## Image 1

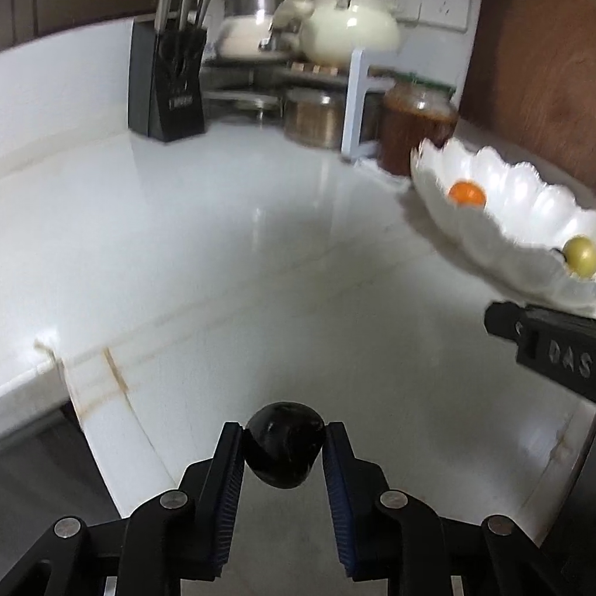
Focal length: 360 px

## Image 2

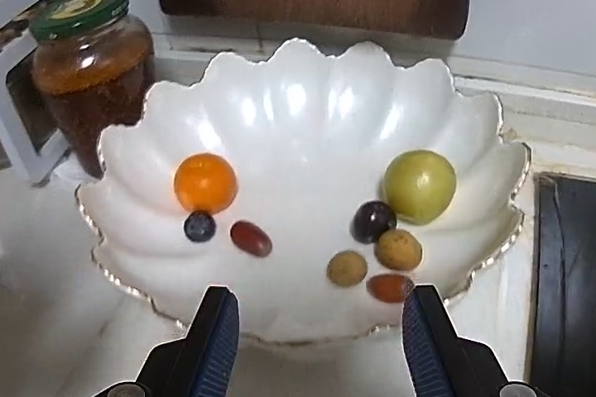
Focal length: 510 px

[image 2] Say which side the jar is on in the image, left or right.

left

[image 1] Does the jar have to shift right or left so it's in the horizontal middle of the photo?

left

